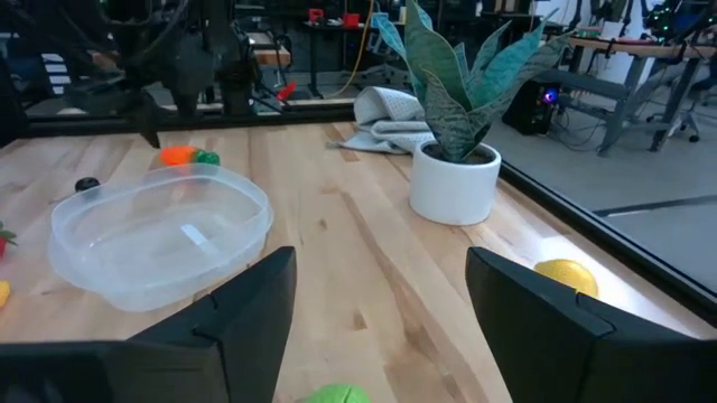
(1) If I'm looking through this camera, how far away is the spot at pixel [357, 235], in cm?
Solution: Close to 39.4cm.
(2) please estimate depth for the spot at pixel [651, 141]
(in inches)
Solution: Maybe 121.8in.
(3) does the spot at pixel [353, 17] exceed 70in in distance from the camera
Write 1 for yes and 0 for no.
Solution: 1
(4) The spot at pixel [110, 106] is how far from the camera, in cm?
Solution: It's roughly 37.1cm from the lens.
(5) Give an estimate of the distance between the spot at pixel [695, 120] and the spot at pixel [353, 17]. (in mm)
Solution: Approximately 3618mm.
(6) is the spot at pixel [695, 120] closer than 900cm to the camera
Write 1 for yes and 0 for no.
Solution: 1
